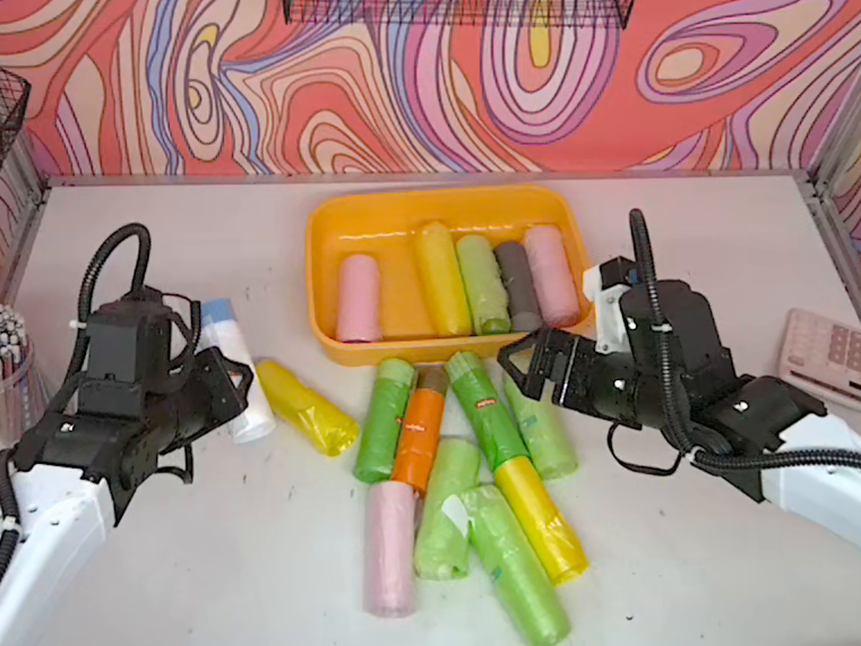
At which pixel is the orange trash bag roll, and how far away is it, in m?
(413, 464), 0.919 m
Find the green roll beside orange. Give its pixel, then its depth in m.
(387, 411), 0.948 m
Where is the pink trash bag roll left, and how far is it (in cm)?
(392, 508), 86.8 cm
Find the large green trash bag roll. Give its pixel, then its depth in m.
(527, 596), 0.814 m
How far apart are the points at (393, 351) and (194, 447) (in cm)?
29.5
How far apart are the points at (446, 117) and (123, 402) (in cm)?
70.3
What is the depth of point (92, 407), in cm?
62.4
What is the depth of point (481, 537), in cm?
85.7
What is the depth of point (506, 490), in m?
0.889
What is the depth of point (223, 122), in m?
1.184
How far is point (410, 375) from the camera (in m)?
0.979
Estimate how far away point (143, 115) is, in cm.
117.2
